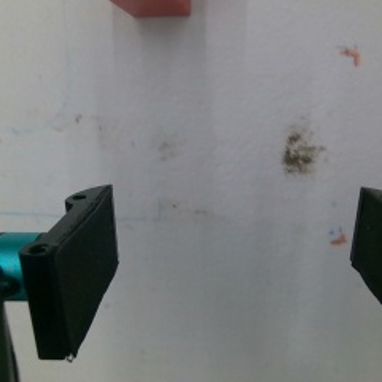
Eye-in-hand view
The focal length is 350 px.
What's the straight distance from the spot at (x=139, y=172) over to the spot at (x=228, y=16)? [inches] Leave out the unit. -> 4.0
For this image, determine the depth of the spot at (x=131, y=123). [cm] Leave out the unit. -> 20.5
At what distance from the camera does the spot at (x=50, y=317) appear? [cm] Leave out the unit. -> 7.0
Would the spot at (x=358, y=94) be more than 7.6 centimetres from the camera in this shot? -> Yes
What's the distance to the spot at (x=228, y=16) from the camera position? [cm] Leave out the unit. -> 18.5
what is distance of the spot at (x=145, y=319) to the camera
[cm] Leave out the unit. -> 23.0
